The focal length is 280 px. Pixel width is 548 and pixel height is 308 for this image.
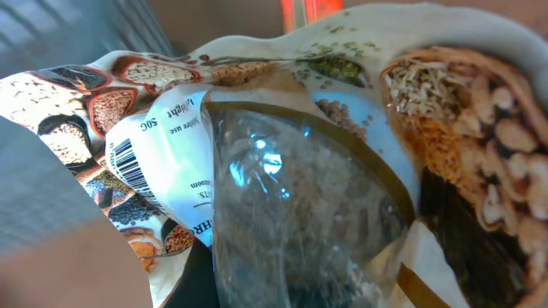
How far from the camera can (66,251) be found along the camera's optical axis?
40.1 centimetres

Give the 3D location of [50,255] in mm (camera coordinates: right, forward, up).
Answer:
(-324, 404, -151)

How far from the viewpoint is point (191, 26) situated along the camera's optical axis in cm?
46.6

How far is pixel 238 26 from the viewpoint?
45.3 centimetres

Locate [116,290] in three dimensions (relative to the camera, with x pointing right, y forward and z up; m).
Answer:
(-0.212, 0.378, -0.189)

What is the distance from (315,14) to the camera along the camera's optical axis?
0.411 m

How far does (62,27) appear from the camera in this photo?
13.75 inches

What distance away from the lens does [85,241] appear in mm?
400

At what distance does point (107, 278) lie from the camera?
0.384 meters

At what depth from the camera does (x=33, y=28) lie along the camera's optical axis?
1.106 ft

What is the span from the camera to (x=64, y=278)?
1.290 feet
